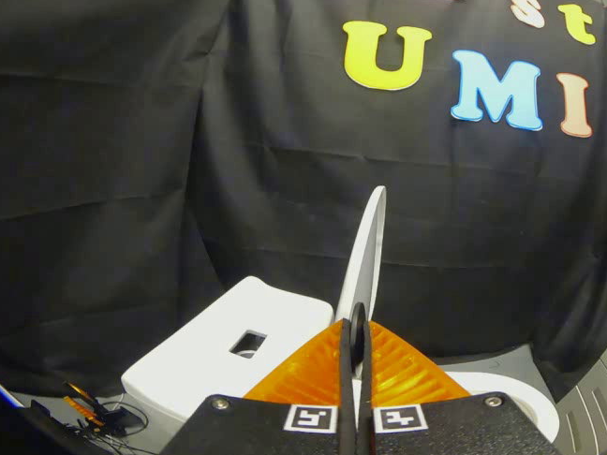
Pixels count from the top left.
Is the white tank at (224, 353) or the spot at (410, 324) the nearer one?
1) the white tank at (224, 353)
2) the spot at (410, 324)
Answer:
1)
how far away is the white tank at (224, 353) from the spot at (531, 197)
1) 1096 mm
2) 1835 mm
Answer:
1)
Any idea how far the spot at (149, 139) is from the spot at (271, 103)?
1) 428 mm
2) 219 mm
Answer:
1)
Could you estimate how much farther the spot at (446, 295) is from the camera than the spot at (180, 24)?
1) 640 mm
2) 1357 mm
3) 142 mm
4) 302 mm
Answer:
4)
